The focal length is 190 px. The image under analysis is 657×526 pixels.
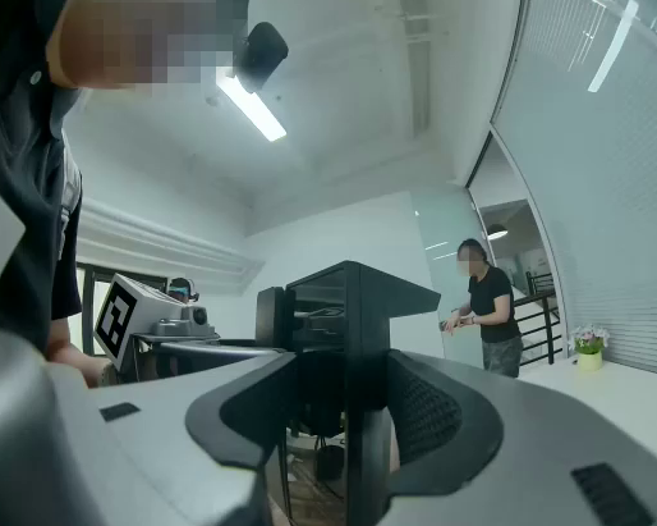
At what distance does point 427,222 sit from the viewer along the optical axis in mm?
2006

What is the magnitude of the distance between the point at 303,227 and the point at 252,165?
1.31m

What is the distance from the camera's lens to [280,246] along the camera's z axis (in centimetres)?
276.9

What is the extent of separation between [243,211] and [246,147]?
110.2 cm

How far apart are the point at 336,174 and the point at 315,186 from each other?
37.3cm

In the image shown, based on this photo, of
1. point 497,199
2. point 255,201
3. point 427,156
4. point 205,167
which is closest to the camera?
point 497,199

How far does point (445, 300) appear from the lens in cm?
177.9

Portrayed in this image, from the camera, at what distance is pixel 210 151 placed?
7.445ft

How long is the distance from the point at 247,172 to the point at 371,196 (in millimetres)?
2016

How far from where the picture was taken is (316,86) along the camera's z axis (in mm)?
1659

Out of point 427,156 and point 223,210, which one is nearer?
point 427,156

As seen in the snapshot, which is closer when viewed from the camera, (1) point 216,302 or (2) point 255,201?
(1) point 216,302

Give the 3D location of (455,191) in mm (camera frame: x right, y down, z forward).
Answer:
(1504, -846, 1922)

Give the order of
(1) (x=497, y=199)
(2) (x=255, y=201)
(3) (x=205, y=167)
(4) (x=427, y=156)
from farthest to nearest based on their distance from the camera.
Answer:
(2) (x=255, y=201) → (3) (x=205, y=167) → (4) (x=427, y=156) → (1) (x=497, y=199)

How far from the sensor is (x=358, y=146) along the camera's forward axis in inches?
104.32

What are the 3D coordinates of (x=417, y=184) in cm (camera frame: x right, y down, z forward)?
(111.3, -98.2, 216.3)

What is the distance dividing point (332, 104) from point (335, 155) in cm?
90.4

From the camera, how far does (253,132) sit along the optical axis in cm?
214.2

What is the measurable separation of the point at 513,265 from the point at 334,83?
10.914 ft

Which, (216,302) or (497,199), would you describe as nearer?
(497,199)

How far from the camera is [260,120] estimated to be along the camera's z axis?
4.597 feet

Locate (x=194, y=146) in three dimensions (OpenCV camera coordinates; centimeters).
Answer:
(-186.5, -157.2, 211.8)

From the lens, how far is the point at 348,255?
7.574 ft
